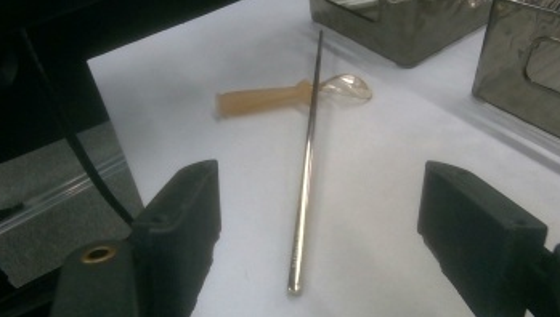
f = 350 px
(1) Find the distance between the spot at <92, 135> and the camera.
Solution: 141.0 cm
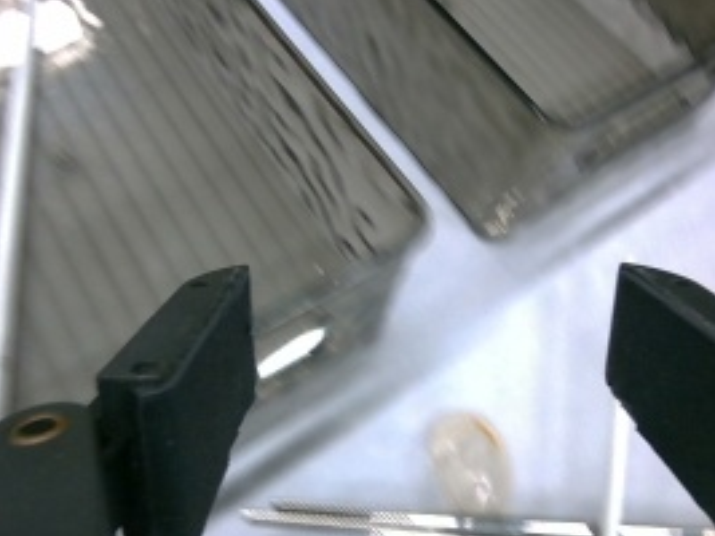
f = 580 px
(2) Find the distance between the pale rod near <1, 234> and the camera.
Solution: 22.0 cm
